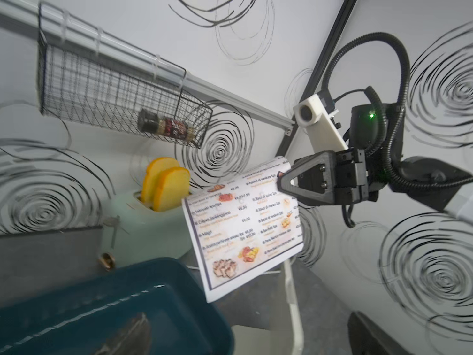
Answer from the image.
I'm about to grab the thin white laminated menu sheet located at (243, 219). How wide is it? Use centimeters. Approx. 13.5 centimeters.
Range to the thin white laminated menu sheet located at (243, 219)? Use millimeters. Approx. 244 millimeters.
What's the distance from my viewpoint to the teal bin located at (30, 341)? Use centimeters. Approx. 32.5 centimeters.
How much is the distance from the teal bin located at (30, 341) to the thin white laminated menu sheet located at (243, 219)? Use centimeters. Approx. 38.2 centimeters.
